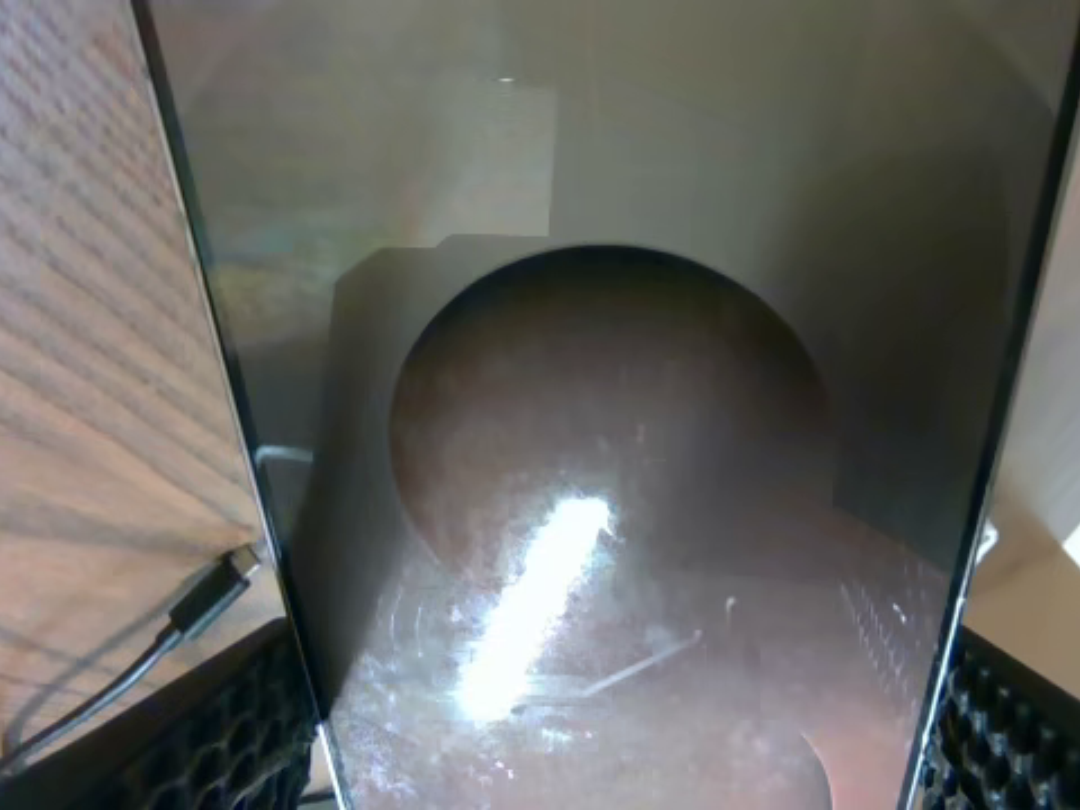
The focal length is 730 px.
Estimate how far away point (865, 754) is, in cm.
9.1
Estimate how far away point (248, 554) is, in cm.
22.1
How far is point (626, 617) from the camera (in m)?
0.083
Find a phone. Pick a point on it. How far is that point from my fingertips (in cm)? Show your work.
Where the fingertips would meet: pixel (614, 664), depth ≈ 9.5 cm
Phone: pixel (619, 244), depth ≈ 6.8 cm
Forward = object depth - fingertip depth = 6.8 - 9.5 = -2.7 cm
Right of the fingertips ≈ 0.1 cm
Down from the fingertips ≈ -4.9 cm
Distance = sqrt(forward^2 + right^2 + down^2) = sqrt((-2.7)^2 + 0.1^2 + (-4.9)^2) = 5.6 cm
